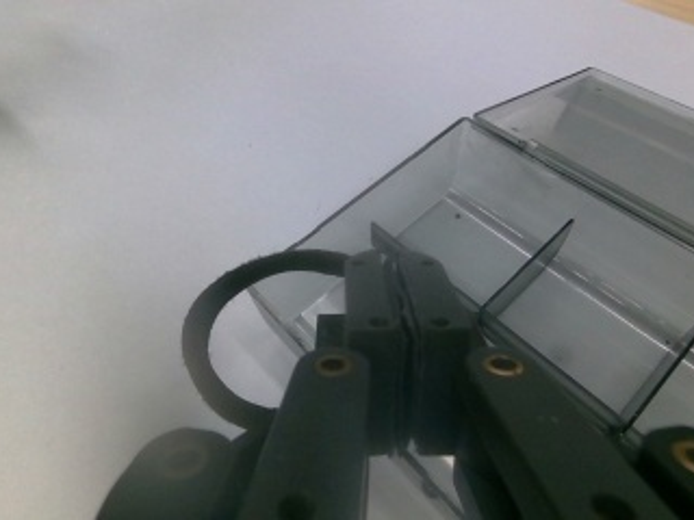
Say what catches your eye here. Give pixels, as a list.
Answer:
- ring (202, 334)

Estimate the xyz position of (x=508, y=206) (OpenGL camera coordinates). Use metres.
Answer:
(0.075, 0.025, -0.218)

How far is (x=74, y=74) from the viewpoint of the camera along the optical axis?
334 mm

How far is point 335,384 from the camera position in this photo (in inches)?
2.68

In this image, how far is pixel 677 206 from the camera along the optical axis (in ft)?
0.712

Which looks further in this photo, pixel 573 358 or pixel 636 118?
pixel 636 118

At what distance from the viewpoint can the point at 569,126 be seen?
251mm

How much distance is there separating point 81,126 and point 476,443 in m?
0.319

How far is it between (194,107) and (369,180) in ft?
0.437

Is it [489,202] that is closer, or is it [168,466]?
[168,466]

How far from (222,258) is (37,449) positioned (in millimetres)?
108

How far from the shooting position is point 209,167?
10.47 inches

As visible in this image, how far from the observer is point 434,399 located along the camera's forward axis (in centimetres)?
7.8

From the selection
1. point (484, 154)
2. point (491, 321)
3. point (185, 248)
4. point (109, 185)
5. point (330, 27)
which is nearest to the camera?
point (491, 321)

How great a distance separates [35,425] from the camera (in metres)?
0.191

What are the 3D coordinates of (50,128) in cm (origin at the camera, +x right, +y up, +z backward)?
(-19.1, 8.5, -30.2)

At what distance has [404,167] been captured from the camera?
0.193 meters

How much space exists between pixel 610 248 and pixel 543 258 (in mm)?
26
